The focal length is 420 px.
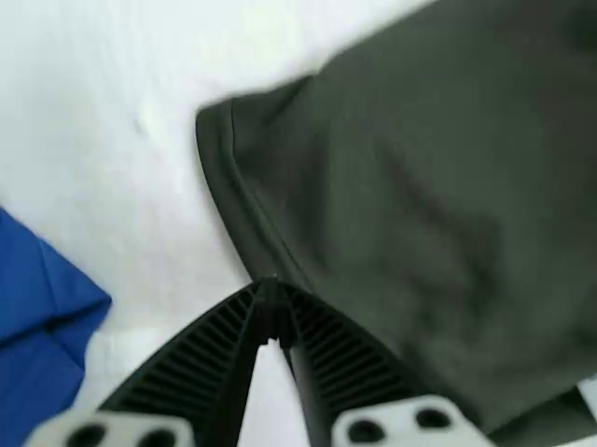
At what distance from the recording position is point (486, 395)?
15.4cm

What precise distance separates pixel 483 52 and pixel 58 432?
6.50 inches

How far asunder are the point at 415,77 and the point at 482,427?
130 millimetres

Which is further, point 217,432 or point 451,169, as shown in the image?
point 451,169

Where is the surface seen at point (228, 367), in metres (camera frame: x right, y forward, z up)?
(-0.015, 0.091, -0.031)

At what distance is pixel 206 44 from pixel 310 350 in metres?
0.132

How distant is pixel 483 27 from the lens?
0.497ft

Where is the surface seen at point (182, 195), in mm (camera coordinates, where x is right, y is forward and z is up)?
(-48, 174, 12)

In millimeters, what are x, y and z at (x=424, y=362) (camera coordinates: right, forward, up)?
(48, 158, -52)

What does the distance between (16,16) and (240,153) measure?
122mm

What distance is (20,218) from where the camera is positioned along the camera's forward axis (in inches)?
7.33

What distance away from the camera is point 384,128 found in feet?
0.520

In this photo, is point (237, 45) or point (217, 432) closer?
point (217, 432)

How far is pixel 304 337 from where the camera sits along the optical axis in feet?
0.334

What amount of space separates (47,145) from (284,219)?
0.362ft

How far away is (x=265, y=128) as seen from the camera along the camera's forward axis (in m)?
0.166

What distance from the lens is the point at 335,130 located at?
0.161 meters

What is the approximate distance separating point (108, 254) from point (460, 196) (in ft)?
0.474

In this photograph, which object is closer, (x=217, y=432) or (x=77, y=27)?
(x=217, y=432)

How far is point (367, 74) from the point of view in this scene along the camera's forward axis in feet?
0.522

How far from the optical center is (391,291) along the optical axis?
160mm
